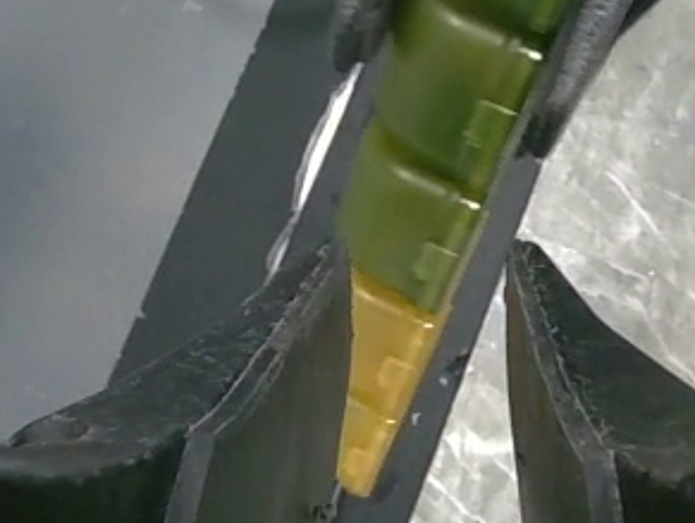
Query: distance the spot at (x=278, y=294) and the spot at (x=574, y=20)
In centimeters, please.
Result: approximately 5.3 centimeters
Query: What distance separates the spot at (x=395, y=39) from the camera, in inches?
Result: approximately 5.6 inches
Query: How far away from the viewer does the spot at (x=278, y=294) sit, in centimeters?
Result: approximately 12.3 centimeters
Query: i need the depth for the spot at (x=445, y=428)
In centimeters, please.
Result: approximately 42.8 centimeters
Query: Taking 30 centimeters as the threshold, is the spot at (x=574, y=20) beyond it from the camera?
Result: no
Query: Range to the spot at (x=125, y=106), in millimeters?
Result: approximately 482 millimeters
